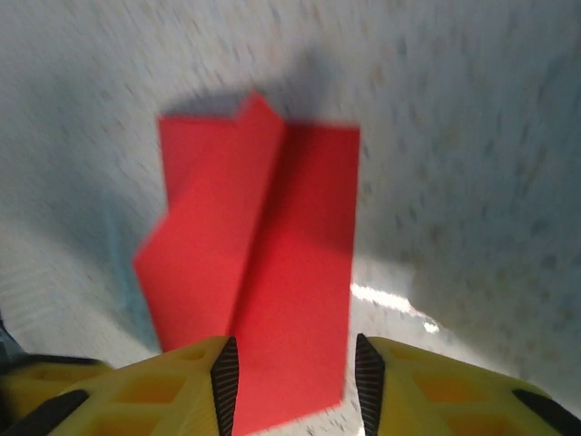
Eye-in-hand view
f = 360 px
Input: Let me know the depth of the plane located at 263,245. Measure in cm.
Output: around 13.2 centimetres
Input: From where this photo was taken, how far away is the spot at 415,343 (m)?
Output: around 0.105 metres
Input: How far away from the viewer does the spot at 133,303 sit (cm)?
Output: around 22.2 centimetres
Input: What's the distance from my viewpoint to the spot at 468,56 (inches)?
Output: around 3.1 inches
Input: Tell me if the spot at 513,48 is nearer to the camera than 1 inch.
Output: no
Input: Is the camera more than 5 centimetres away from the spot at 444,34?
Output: yes
